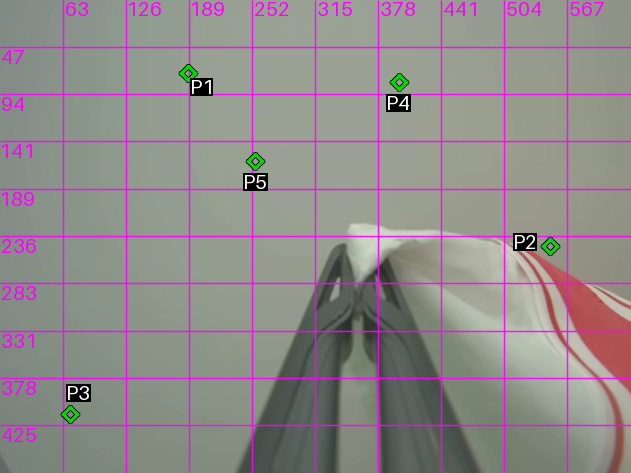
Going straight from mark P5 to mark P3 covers 0.31 metres.
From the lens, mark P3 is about 0.36 metres away.
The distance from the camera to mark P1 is 0.36 metres.
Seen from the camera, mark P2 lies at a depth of 0.32 metres.
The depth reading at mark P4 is 0.34 metres.
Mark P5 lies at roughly 0.35 metres from the camera.
